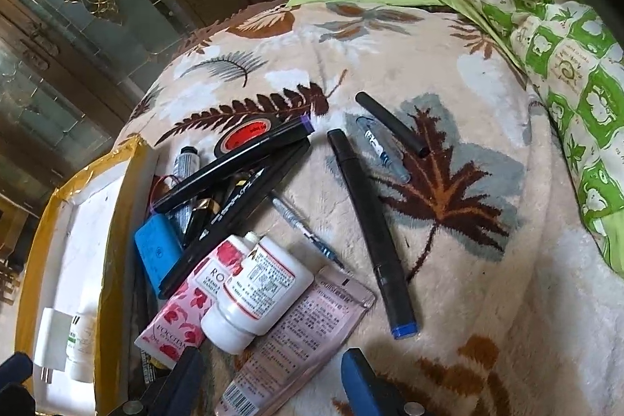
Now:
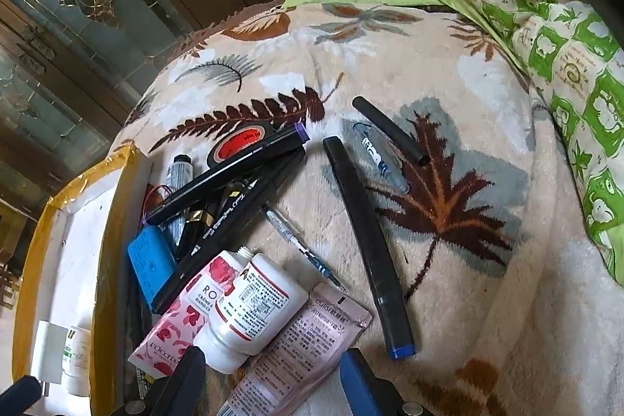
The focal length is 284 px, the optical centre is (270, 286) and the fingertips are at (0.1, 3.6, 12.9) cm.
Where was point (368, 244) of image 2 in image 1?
[371, 229]
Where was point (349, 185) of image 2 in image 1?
[353, 174]
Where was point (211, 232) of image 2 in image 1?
[219, 218]
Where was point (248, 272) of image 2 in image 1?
[256, 253]
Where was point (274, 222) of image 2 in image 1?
[280, 209]
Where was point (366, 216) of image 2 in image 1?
[369, 203]
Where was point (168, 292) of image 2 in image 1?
[175, 276]
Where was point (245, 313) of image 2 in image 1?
[253, 292]
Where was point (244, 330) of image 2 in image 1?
[252, 309]
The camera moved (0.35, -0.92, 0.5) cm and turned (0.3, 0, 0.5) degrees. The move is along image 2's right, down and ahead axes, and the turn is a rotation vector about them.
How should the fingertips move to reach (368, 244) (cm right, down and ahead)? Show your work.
Same point in image 1: (371, 229)
Lens distortion: too large to triangulate
Depth by eye ≈ 13.8 cm
Right of the camera ≈ 5.0 cm
Down from the camera ≈ -2.1 cm
Offset = (right, down, depth) - fingertips = (5.0, -2.1, 13.8) - (0.1, 3.6, 12.9) = (4.9, -5.7, 0.9) cm
Would the fingertips close on that exact spot? no
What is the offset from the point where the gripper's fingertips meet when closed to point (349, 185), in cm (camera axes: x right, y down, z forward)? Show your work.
Same point in image 1: (353, 174)
Lens distortion: too large to triangulate
Depth by eye ≈ 15.4 cm
Right of the camera ≈ 4.6 cm
Down from the camera ≈ -5.9 cm
Offset = (right, down, depth) - fingertips = (4.6, -5.9, 15.4) - (0.1, 3.6, 12.9) = (4.5, -9.5, 2.5) cm
Would the fingertips close on that exact spot? no
